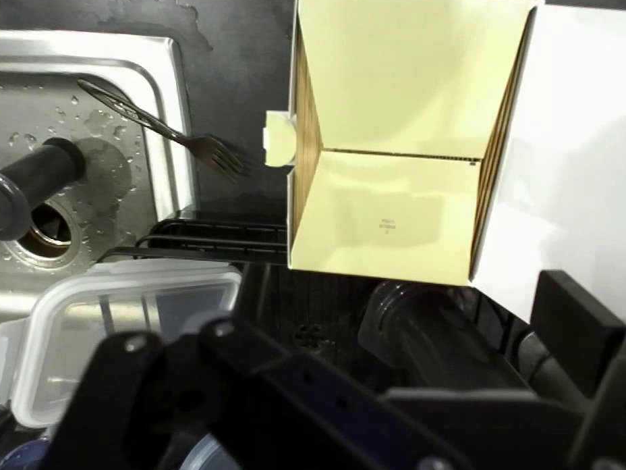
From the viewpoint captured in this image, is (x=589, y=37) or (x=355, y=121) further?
(x=355, y=121)

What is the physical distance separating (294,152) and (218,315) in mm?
213

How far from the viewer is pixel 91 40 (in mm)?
398

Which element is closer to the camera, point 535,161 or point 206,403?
point 206,403

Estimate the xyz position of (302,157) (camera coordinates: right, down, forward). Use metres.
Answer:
(-0.006, -0.043, 0.273)

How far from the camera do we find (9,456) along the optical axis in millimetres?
398

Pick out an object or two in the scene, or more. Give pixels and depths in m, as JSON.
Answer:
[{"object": "fork", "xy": [173, 133], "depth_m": 0.423}, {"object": "white lid", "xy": [618, 126], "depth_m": 0.189}]

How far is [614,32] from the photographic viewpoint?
0.190 meters

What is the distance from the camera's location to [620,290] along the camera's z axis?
7.73 inches

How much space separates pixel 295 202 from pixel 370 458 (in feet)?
0.724

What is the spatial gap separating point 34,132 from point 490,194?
1.758 feet

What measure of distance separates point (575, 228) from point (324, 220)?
12.6cm

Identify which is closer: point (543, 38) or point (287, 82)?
point (543, 38)

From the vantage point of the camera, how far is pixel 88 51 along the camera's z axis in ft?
1.320

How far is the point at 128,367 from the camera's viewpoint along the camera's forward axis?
100 millimetres

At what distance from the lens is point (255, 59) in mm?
390

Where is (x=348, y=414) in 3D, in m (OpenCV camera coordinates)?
(0.006, 0.031, 0.084)

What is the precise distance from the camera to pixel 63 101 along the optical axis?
55.9cm
